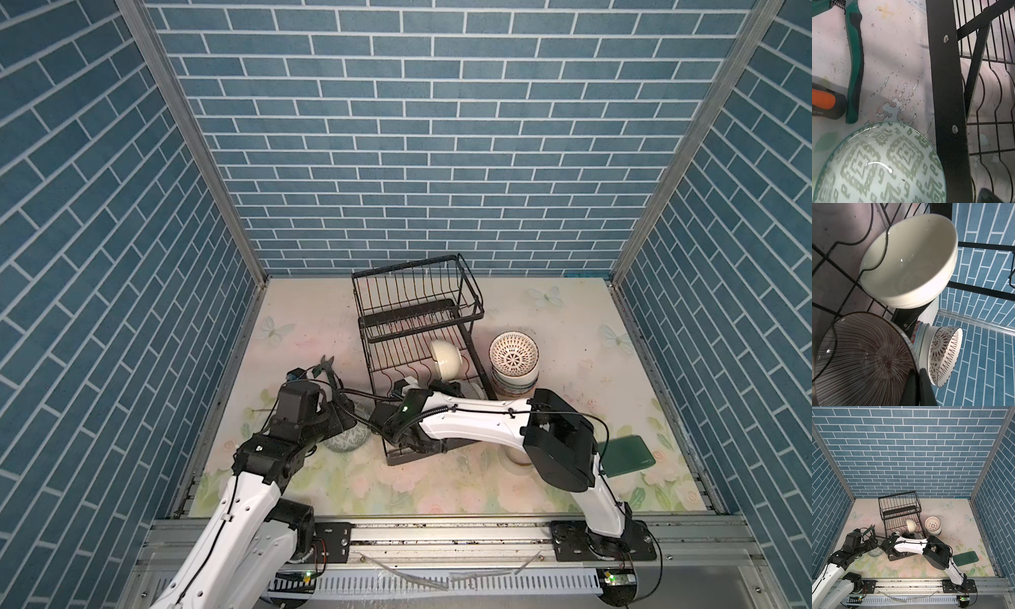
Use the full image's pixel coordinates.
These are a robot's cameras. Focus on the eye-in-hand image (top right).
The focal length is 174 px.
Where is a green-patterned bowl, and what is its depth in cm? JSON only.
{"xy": [879, 181], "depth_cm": 19.5}
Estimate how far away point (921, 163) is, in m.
0.188
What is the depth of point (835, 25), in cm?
21.6
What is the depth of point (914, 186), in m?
0.194
